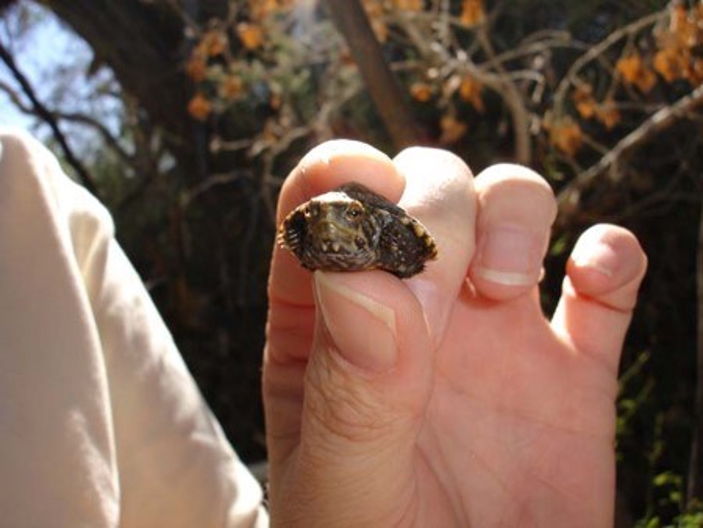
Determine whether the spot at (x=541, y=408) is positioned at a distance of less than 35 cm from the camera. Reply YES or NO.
YES
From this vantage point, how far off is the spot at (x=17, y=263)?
Around 26.0 cm
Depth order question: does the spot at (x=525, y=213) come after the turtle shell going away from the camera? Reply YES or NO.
YES
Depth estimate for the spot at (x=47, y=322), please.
Around 25.4 cm
